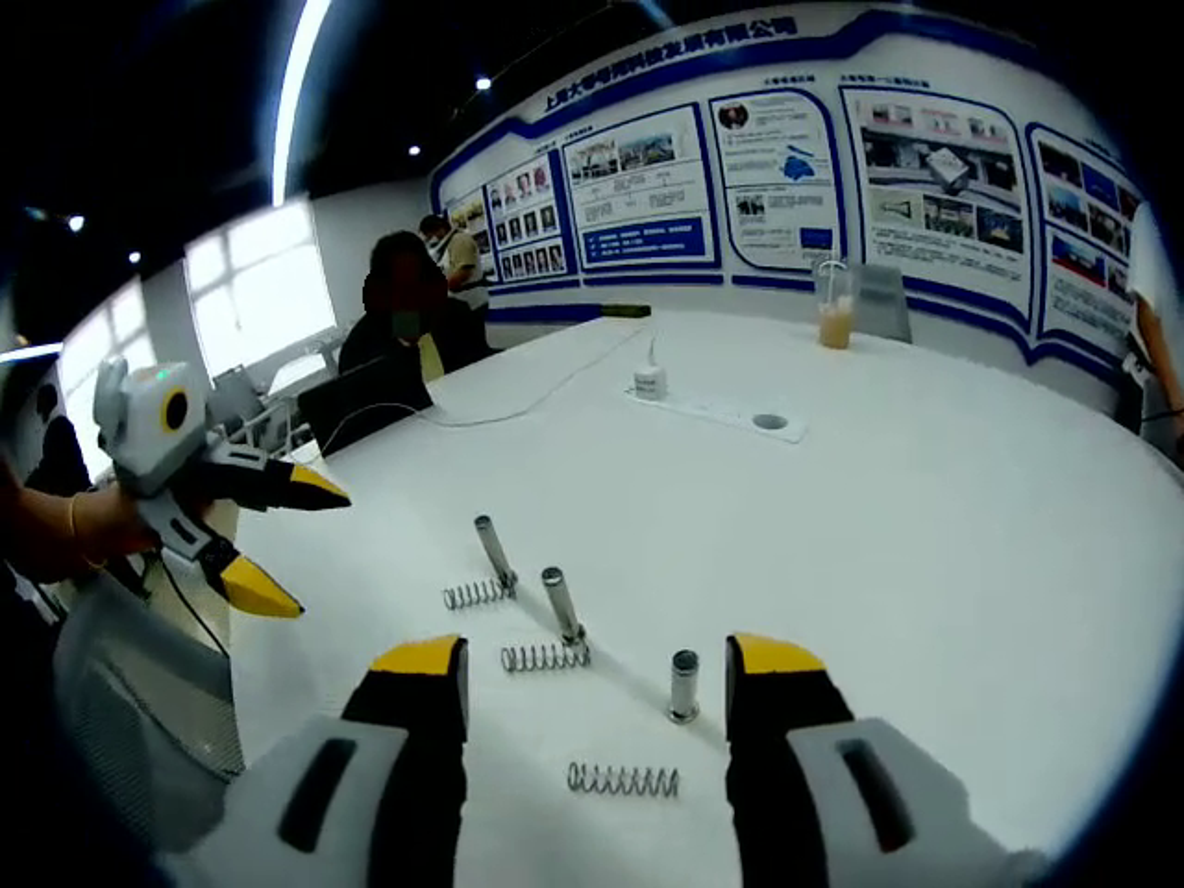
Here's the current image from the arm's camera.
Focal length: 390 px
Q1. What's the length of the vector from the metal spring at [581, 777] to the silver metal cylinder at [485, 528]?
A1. Straight line: 163 mm.

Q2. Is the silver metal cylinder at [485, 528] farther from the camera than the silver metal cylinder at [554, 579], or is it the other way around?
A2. That's the silver metal cylinder at [485, 528].

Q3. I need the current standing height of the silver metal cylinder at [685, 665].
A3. I'd say 58 mm.

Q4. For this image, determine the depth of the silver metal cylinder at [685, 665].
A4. 139 mm.

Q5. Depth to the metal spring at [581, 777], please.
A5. I'd estimate 141 mm.

